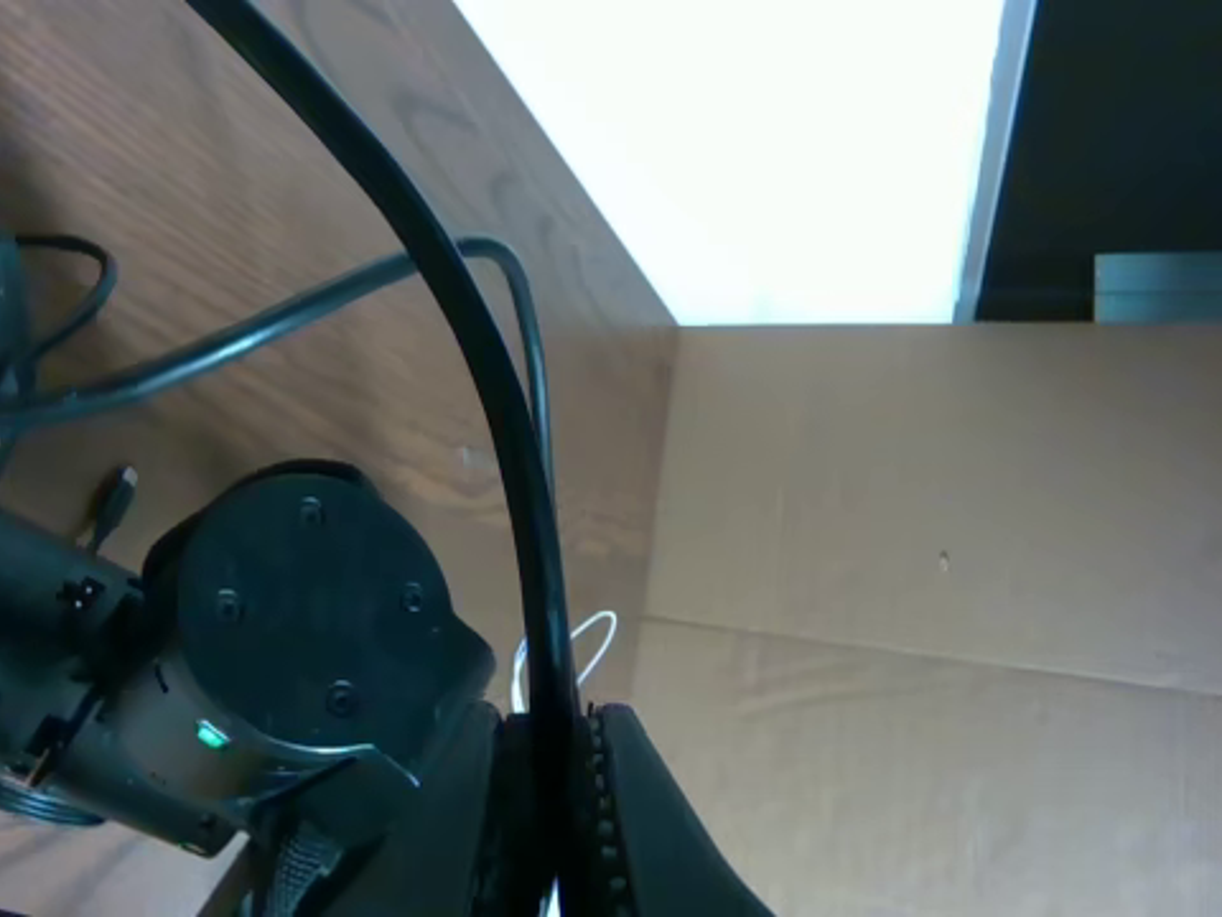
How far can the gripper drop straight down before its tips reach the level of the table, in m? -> 0.286 metres
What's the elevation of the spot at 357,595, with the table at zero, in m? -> 0.220 metres
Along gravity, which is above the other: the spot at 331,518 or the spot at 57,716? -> the spot at 331,518
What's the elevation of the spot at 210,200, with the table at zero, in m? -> 0.000 metres
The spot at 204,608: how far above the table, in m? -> 0.205 metres
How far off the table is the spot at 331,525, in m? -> 0.212 metres
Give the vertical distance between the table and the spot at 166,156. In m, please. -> 0.000 metres
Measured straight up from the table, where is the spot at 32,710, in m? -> 0.137 metres
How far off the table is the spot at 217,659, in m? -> 0.210 metres
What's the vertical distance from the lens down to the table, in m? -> 0.323 metres
